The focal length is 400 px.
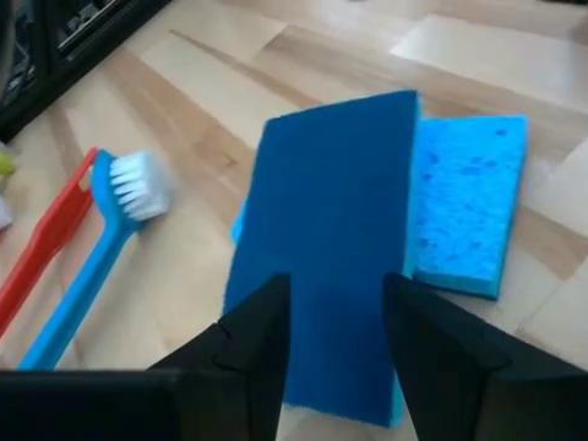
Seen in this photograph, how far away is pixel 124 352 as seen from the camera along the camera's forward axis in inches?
6.98

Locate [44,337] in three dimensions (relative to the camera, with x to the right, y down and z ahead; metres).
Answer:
(-0.112, 0.053, 0.179)

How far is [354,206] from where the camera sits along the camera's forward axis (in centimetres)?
12.8

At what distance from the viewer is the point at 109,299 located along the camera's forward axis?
0.203 meters

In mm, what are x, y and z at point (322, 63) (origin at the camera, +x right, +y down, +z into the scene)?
(17, -92, 233)

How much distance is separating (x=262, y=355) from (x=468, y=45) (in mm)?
181

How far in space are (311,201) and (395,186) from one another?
2.9 cm

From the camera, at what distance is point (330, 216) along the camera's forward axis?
0.130 m

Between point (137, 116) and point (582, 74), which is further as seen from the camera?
point (137, 116)

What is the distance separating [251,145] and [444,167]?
0.382 ft

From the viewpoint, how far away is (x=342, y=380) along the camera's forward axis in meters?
0.106

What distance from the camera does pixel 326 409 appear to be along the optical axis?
0.106 metres

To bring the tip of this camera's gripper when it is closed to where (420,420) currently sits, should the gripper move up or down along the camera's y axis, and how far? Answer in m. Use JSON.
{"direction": "down", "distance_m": 0.021}

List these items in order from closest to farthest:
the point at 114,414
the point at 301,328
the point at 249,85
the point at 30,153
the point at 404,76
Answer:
1. the point at 114,414
2. the point at 301,328
3. the point at 404,76
4. the point at 249,85
5. the point at 30,153

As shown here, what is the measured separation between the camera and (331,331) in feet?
0.372

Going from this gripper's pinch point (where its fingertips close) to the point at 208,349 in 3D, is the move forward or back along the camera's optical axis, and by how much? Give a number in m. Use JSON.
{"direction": "back", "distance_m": 0.045}

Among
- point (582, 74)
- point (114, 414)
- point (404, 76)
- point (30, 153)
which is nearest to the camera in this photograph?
point (114, 414)

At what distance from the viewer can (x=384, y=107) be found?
5.49 inches

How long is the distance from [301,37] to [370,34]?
5.4 centimetres

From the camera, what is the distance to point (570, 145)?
13.4 cm

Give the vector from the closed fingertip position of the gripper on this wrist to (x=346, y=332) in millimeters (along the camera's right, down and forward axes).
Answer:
(2, 11, 2)

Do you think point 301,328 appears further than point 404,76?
No

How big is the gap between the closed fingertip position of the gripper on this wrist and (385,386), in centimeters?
2.6

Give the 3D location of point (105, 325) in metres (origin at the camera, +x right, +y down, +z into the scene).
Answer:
(-0.091, 0.051, 0.193)

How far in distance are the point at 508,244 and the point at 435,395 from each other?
0.233 feet

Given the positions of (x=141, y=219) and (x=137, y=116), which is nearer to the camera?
(x=141, y=219)

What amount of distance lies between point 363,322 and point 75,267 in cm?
19.2
